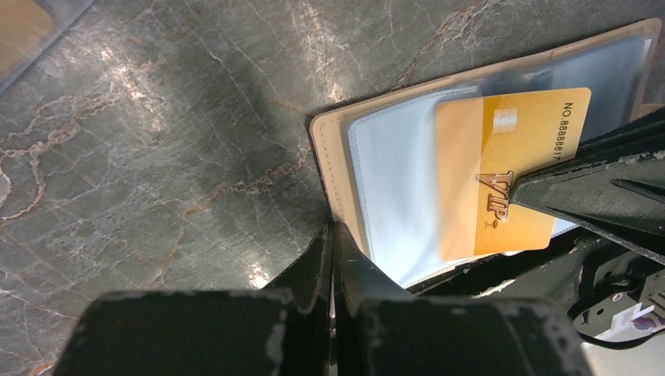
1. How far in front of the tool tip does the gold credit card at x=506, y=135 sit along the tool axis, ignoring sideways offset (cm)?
around 2.1 cm
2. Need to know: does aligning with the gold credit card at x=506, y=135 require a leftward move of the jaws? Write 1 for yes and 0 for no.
0
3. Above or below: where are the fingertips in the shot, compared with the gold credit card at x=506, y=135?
below
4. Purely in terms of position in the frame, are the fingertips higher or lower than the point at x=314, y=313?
higher
